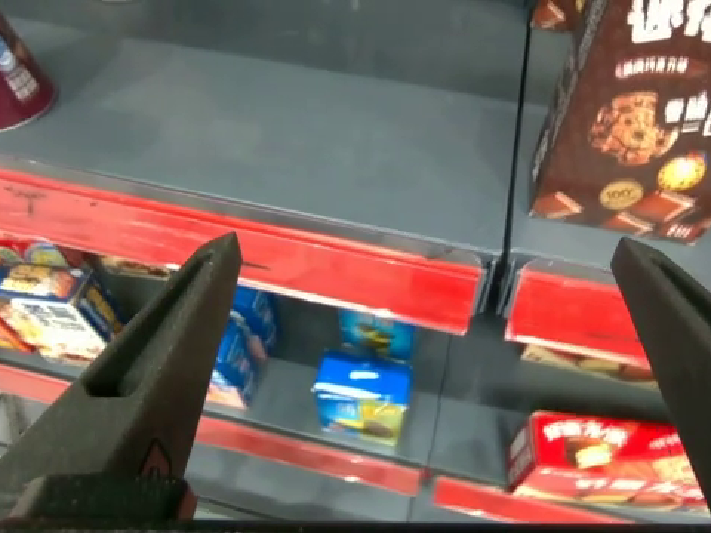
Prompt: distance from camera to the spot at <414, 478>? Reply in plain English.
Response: The camera is 55.3 centimetres from the spot at <414, 478>.

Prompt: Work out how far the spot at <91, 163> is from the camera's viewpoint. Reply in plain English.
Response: 29.3 centimetres, roughly.

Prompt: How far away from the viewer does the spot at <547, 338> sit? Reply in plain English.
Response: 24.9 centimetres.

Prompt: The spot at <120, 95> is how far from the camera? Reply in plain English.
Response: Its depth is about 33.3 centimetres.

